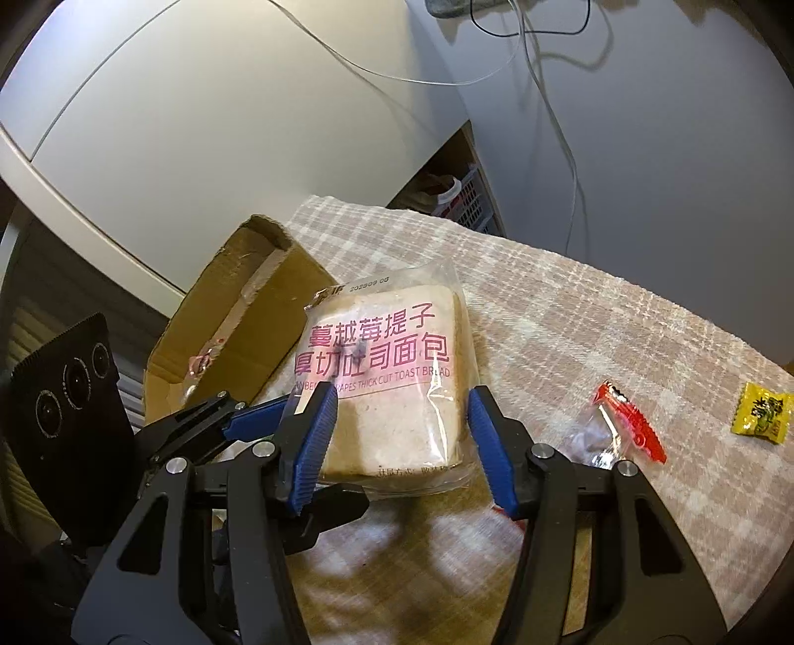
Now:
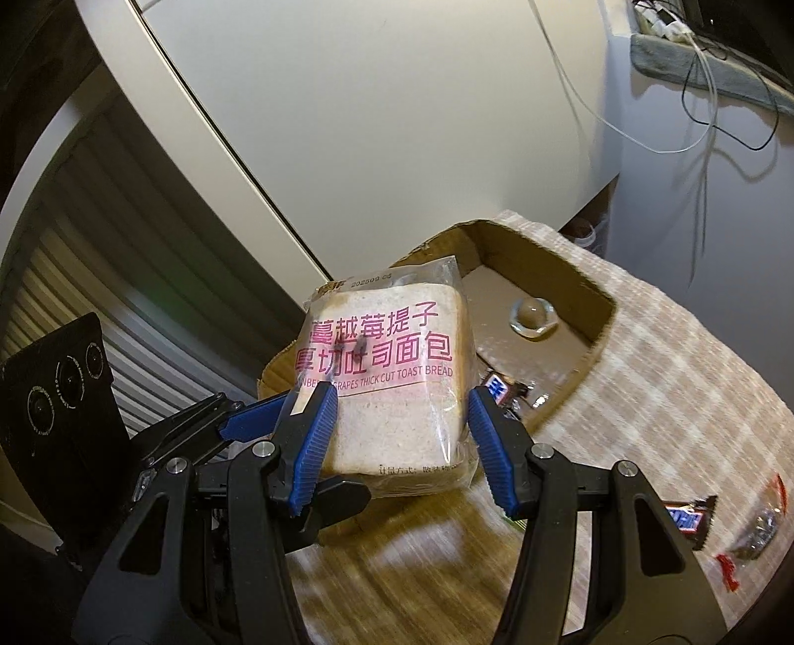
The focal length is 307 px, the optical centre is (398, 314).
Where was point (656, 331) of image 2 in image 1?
[395, 251]
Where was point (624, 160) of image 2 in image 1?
[468, 106]
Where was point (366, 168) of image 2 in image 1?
[180, 211]
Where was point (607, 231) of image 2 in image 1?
[482, 178]
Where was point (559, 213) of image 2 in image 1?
[391, 179]
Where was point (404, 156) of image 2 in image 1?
[204, 191]
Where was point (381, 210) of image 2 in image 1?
[201, 234]
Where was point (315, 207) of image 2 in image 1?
[157, 248]
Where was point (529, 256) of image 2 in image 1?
[278, 231]
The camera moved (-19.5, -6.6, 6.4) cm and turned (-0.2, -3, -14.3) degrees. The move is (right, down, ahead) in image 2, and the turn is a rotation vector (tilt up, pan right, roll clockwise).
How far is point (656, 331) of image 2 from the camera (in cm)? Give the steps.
Same point in image 1: (395, 251)
Lens distortion: too large to triangulate
Depth ≈ 19.2 cm
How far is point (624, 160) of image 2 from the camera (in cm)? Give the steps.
Same point in image 1: (468, 106)
Lens distortion: too large to triangulate
Depth ≈ 45.4 cm
